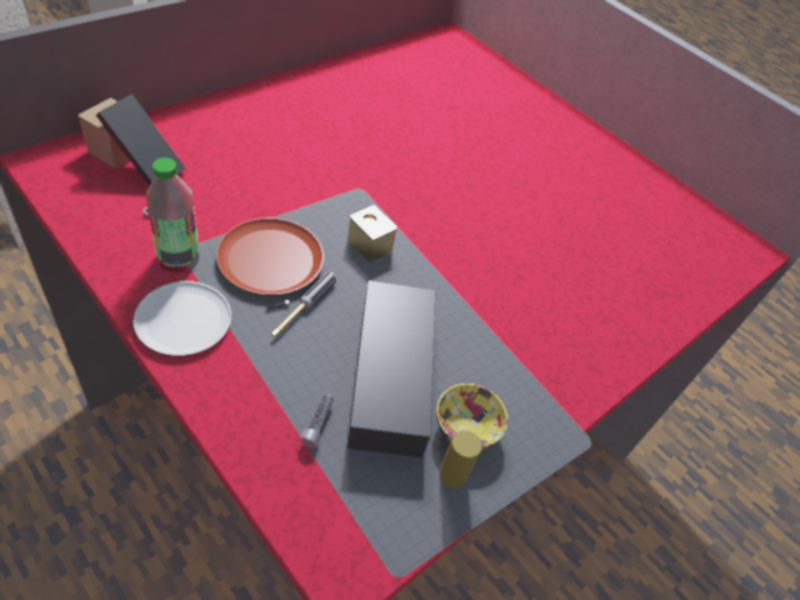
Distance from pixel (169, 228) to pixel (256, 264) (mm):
154 millimetres
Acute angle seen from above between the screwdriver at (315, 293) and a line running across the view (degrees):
58 degrees
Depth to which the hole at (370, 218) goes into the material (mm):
9 millimetres
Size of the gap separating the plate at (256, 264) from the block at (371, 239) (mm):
52 millimetres
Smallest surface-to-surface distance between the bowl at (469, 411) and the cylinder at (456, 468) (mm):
6 millimetres
